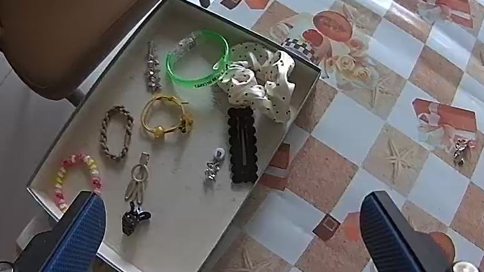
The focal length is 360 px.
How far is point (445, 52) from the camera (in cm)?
42.0
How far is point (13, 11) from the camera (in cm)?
65.3
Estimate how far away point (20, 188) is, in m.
0.970
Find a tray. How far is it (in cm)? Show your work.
Location: (192, 212)
Opposite edges: (91, 87), (249, 192)
Span in pixels = sqrt((249 - 91)^2 + (192 - 87)^2) = 190 px
Physical span ≈ 21.3 cm
Depth = focal length * physical span / span in pixels = 360 * 21.3 / 190 = 40.4 cm
